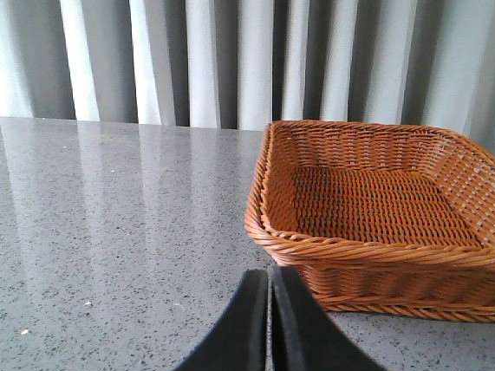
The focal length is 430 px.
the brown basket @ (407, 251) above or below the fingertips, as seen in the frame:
above
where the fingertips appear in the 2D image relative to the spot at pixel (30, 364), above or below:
above
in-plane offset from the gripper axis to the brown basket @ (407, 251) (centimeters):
right 8.1, down 5.5
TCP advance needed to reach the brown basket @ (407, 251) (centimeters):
13.4
